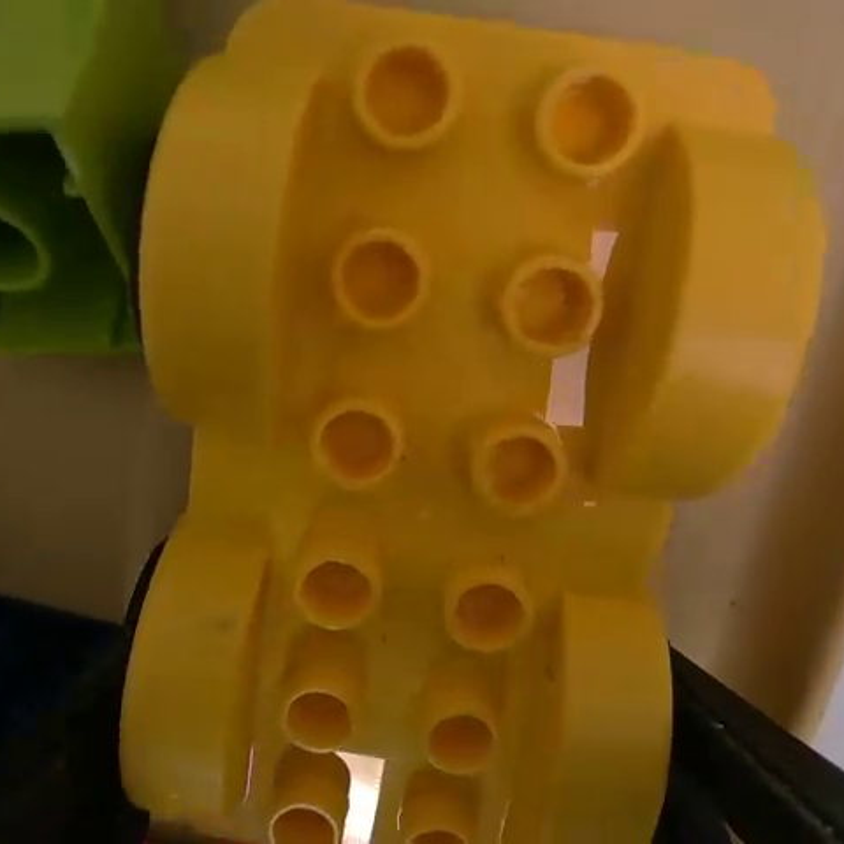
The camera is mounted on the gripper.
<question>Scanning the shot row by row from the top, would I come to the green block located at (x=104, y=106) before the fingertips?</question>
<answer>yes</answer>
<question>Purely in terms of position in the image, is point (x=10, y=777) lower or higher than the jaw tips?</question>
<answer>lower</answer>
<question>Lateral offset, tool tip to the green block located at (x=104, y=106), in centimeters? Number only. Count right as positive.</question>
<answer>-2.6</answer>
